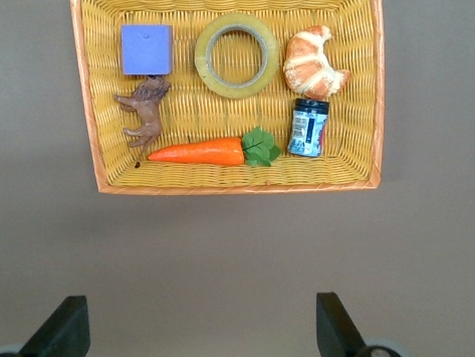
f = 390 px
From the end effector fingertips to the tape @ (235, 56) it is 446 millimeters.
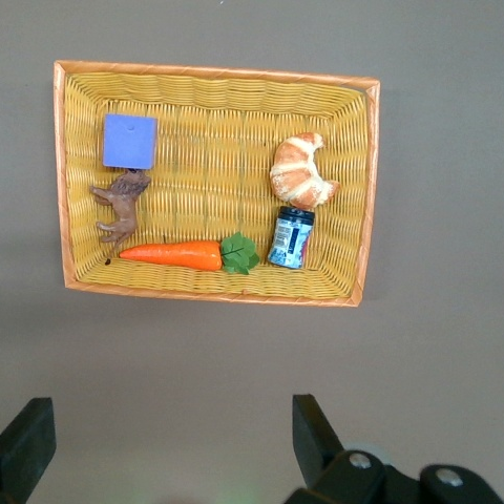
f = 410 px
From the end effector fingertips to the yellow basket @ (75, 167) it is 421 millimeters.
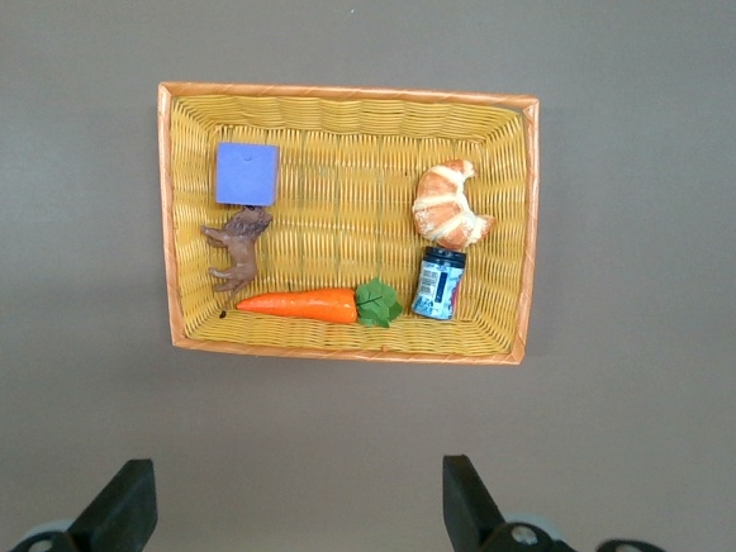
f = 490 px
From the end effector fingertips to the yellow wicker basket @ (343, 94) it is 417 millimeters.
